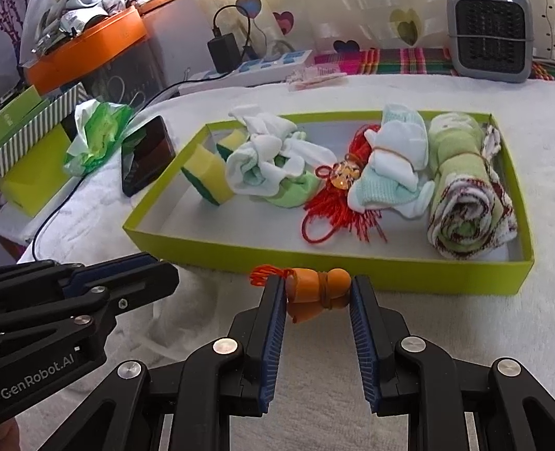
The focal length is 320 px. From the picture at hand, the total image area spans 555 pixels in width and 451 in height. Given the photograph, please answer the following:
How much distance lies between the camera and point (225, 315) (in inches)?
7.71

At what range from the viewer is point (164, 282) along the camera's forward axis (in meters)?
0.158

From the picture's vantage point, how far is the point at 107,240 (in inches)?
11.51

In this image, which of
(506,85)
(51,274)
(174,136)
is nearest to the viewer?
(51,274)

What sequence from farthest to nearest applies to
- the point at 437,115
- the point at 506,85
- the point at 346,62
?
the point at 346,62
the point at 506,85
the point at 437,115

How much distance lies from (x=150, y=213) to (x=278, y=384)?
0.577 ft

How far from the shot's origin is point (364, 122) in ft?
0.833

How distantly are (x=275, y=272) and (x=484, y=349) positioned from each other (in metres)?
0.115

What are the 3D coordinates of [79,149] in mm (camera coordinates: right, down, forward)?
(-315, -111, 422)

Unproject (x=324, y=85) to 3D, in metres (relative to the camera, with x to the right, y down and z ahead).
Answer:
(0.060, -0.187, 0.394)

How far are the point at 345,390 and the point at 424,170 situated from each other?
5.50 inches

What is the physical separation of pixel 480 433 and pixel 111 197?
396 millimetres

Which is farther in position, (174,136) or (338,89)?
(174,136)

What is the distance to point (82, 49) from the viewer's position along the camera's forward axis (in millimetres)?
434

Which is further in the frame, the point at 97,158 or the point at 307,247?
the point at 97,158

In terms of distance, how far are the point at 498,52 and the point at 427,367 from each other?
1.333 ft

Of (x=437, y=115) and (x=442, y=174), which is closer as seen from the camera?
(x=442, y=174)

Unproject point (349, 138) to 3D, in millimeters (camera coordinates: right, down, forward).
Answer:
(62, -76, 266)

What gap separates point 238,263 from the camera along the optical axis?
0.201 m

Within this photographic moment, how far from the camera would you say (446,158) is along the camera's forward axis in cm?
17.4

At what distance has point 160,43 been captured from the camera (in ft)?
2.017

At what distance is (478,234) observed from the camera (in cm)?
15.2

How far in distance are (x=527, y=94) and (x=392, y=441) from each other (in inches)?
14.96
